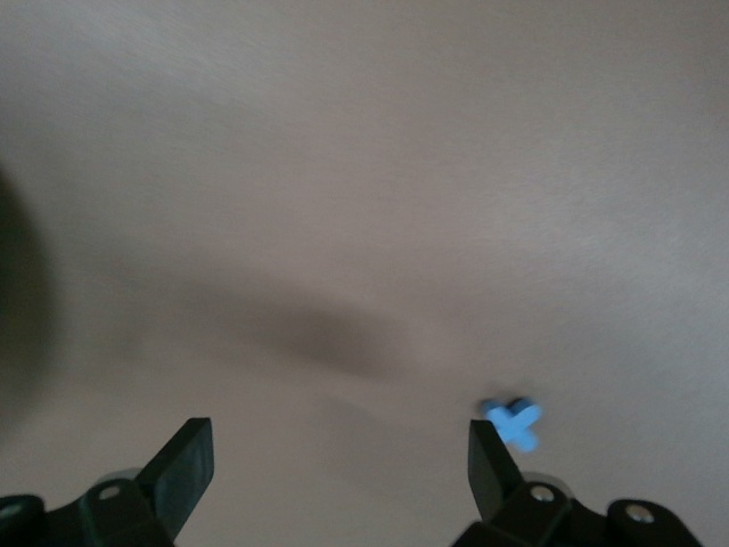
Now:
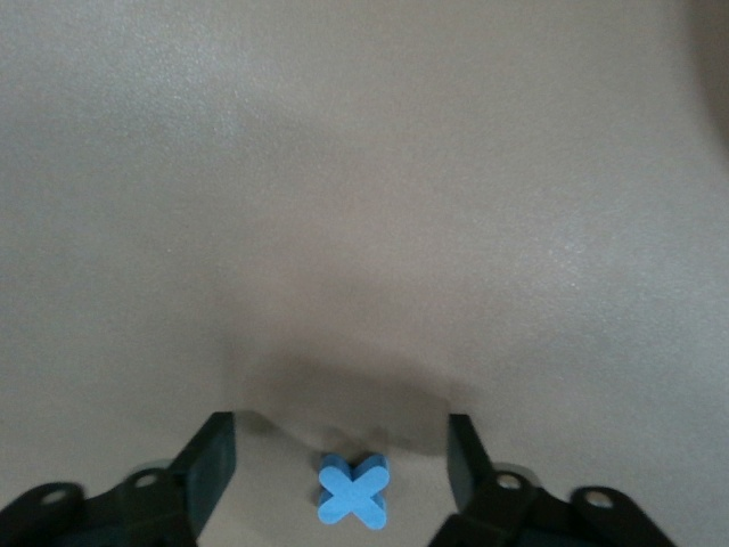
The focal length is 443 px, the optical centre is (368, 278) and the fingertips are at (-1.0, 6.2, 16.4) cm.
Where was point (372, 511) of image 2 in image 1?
[527, 438]
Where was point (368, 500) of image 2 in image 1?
[523, 430]
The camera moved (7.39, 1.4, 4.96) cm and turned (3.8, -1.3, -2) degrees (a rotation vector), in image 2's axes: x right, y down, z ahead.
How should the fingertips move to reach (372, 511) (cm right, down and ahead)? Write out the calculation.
Same point in image 1: (527, 438)
Lens distortion: small
Corrected for the turn = (527, 438) rotated by (-3.8, 1.3, 2) degrees = (537, 480)
Shift in x = 537 - 372 = 165 px
Pixels from centre = 537 - 368 = 169 px
Depth = (focal length · move right - pixels from centre · move ahead) / shift = (443 · 7.39 - 169 · 4.96) / 165 = (3273.77 - 838.24) / 165 = 2435.53 / 165 = 14.8 cm
Right of the camera = (x - centre x) · depth / focal length = (372 - 368) · 14.8 / 443 = 0.1 cm
Down from the camera = (y - centre y) · depth / focal length = (511 - 278) · 14.8 / 443 = 7.8 cm
From the fingertips = (right, down, depth) - fingertips = (0.1, 7.8, 14.8) - (-1.0, 6.2, 16.4) = (1.1, 1.6, -1.6) cm
Would closing now pinch that exact spot? maybe
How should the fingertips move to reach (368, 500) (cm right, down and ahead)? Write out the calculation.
Same point in image 1: (523, 430)
Lens distortion: small
Corrected for the turn = (523, 430) rotated by (-3.8, 1.3, 2) degrees = (532, 471)
Shift in x = 532 - 368 = 164 px
Pixels from centre = 532 - 368 = 164 px
Depth = (focal length · move right - pixels from centre · move ahead) / shift = (443 · 7.39 - 164 · 4.96) / 164 = (3273.77 - 813.44) / 164 = 2460.33 / 164 = 15.0 cm
Right of the camera = (x - centre x) · depth / focal length = (368 - 368) · 15.0 / 443 = 0.0 cm
Down from the camera = (y - centre y) · depth / focal length = (500 - 278) · 15.0 / 443 = 7.5 cm
From the fingertips = (right, down, depth) - fingertips = (0.0, 7.5, 15.0) - (-1.0, 6.2, 16.4) = (1.0, 1.3, -1.4) cm
Would closing now pinch that exact spot? maybe
